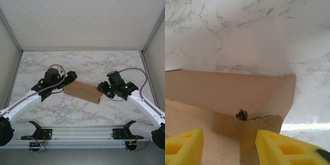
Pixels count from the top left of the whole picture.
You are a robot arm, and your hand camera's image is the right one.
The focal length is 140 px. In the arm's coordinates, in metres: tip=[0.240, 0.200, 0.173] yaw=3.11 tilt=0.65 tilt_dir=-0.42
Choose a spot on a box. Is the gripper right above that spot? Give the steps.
Box: at (223, 93)
Going straight down, the gripper lands at: (230, 135)
Offset right in the image ≈ -0.035 m
Offset up in the image ≈ 0.017 m
Image right, in the arm's axes = (cos(yaw), sin(yaw)) = (cos(3.11), sin(3.11)) = (-1.000, 0.032)
Image up, in the arm's axes = (-sin(yaw), cos(yaw)) = (-0.032, -1.000)
Move = offset right × image right + offset up × image up = -0.035 × (-1.000, 0.032) + 0.017 × (-0.032, -1.000) = (0.034, -0.018) m
Target = tip + move = (0.240, 0.200) + (0.034, -0.018) = (0.274, 0.182) m
Length of the move = √(0.034² + (-0.018)²) = 0.038 m
Lined up (within 0.02 m)? 0.038 ≥ 0.02, so no
